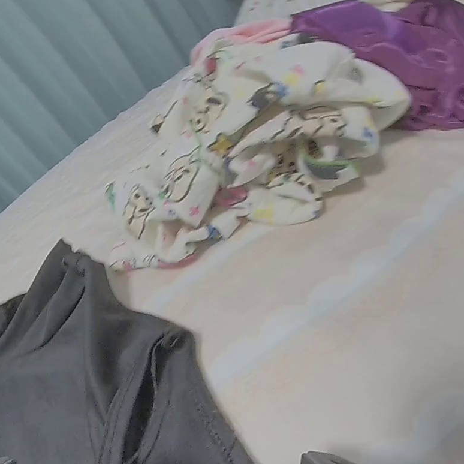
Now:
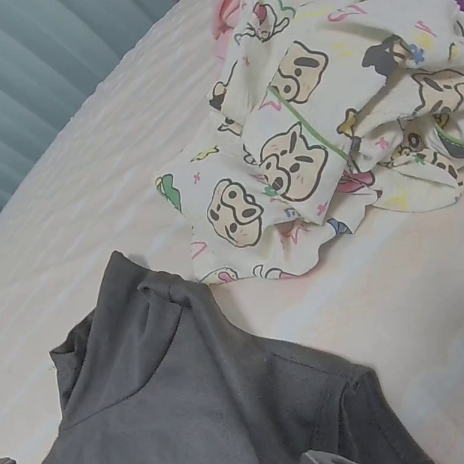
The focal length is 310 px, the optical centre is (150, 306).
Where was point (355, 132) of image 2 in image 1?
[228, 153]
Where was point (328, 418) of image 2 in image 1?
[140, 361]
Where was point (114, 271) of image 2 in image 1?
[56, 254]
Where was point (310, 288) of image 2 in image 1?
[179, 276]
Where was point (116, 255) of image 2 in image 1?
[60, 241]
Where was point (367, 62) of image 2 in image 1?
[251, 100]
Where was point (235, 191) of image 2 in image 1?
[139, 194]
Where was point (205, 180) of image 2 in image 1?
[128, 185]
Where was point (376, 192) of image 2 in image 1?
[248, 205]
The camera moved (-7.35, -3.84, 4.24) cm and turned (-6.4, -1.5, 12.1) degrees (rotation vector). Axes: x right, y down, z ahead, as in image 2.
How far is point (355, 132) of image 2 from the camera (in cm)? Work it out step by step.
In image 1: (228, 153)
Lens distortion: too large to triangulate
Depth by eye ~ 12.9 cm
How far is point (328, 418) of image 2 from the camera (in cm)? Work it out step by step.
In image 1: (140, 361)
Lens distortion: too large to triangulate
Depth by eye ~ 12.2 cm
